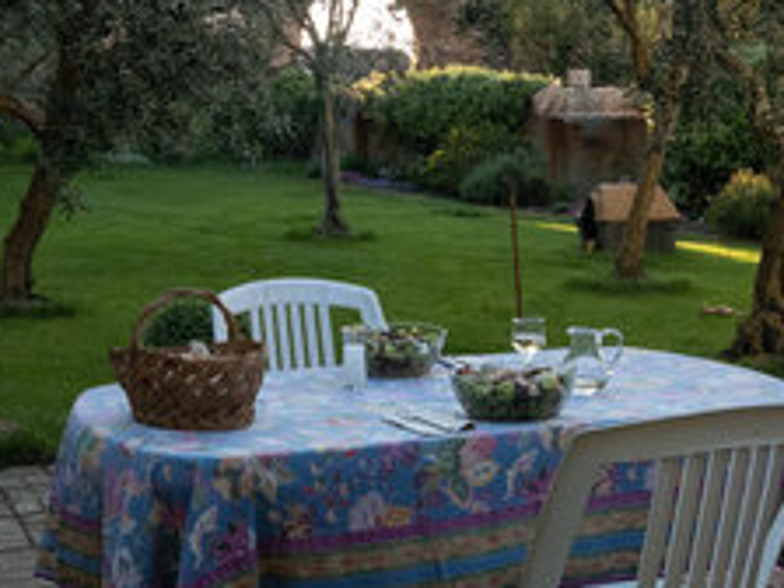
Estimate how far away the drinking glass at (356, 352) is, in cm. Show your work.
Edge pixels: (353, 325), (355, 388)
Physical size ≈ 17.3 cm
Size in pixels = sqrt((355 - 353)^2 + (388 - 325)^2) = 63 px
Focal length ≈ 1380 px
Distance from the camera = focal length * physical size / size in pixels = 1380 * 17.3 / 63 = 379.0 cm
